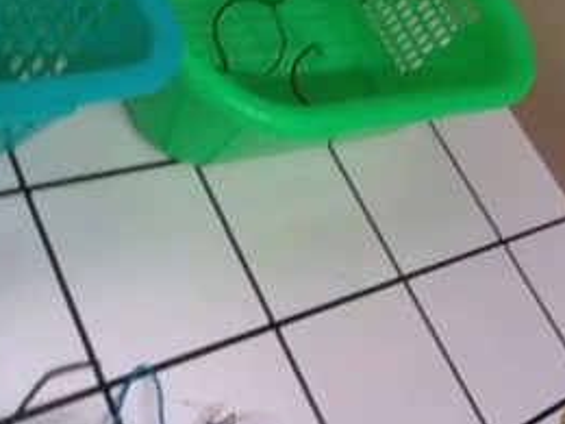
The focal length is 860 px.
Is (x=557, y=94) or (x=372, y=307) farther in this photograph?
(x=557, y=94)

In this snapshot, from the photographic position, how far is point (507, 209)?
23.31 inches

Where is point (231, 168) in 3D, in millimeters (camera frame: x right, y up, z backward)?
(-29, 25, -477)

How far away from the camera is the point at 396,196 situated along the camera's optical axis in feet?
1.768

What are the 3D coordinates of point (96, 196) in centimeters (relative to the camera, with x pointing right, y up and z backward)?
(-9.2, 0.8, -42.1)

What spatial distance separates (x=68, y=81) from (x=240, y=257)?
169mm

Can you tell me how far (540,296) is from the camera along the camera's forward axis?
0.564m

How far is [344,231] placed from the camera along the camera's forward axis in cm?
50.1

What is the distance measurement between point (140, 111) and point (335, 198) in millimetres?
133

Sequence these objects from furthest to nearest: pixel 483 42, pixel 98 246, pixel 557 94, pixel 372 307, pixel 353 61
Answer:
pixel 557 94, pixel 353 61, pixel 483 42, pixel 372 307, pixel 98 246

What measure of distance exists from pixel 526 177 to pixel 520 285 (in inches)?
3.88

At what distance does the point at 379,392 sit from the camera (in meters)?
0.457

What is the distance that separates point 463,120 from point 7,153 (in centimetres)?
33.7

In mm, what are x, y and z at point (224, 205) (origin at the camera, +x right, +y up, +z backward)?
(-31, 4, -462)

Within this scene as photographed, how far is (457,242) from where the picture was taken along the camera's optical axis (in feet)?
1.798

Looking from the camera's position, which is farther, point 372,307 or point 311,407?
point 372,307

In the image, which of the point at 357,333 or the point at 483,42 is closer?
the point at 357,333

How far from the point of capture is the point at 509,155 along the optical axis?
0.627 m

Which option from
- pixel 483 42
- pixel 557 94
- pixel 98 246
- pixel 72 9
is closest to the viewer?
pixel 72 9

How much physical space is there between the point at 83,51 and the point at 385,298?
0.222m

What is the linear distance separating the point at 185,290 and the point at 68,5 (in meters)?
0.147

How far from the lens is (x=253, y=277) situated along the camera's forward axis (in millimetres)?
450

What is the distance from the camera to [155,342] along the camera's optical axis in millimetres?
400
